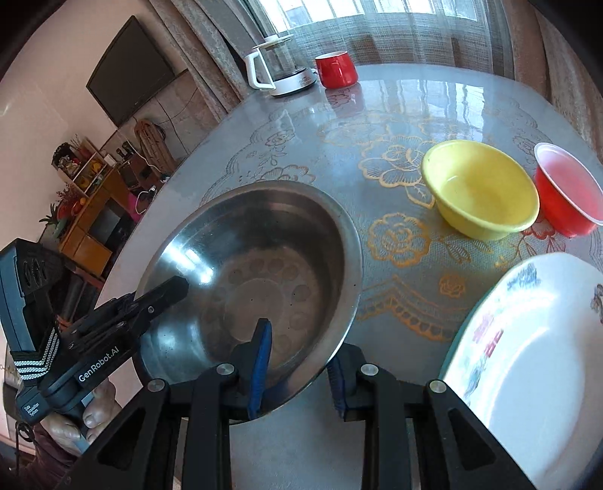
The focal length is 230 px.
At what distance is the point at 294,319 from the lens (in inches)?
6.38

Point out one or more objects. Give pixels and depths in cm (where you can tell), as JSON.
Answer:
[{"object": "yellow plastic bowl", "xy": [479, 188], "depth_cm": 17.5}, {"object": "white floral plate", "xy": [528, 358]}, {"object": "red plastic cup", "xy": [565, 196]}]

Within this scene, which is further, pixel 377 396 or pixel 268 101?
pixel 268 101

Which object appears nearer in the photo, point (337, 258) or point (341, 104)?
point (337, 258)

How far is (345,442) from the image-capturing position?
0.404ft

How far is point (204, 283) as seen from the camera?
19.5cm

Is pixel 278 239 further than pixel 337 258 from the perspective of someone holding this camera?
Yes

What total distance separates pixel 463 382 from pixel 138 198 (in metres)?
2.22

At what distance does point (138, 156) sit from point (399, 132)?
2228 mm

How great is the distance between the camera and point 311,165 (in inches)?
11.27

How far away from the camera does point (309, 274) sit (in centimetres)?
17.1

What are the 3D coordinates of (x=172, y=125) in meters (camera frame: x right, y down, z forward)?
(-0.918, -1.016, 1.305)

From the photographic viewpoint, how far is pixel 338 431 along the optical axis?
0.13m

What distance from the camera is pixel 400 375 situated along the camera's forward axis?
0.14 m

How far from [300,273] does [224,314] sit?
7.3 centimetres

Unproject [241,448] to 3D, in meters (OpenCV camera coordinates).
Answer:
(-0.045, 0.151, 0.141)

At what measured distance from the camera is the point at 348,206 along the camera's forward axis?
23.0cm

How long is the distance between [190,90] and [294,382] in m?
1.60
